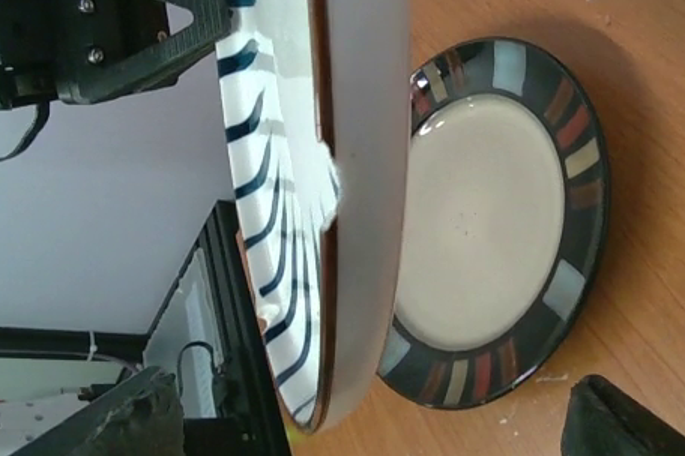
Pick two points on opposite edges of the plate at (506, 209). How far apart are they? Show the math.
Physical size: about 20.1 cm
Edge pixels: (481, 403), (520, 41)
Apparent size = sqrt((520 - 481)^2 + (403 - 41)^2) = 364 px
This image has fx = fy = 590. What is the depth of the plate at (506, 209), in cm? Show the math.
Depth = focal length * physical size / apparent size = 590 * 20.1 / 364 = 32.6 cm
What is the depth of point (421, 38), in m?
0.461
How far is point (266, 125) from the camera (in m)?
0.222
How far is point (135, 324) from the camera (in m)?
0.852
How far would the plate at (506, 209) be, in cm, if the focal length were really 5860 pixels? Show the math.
Depth = focal length * physical size / apparent size = 5860 * 20.1 / 364 = 323.6 cm
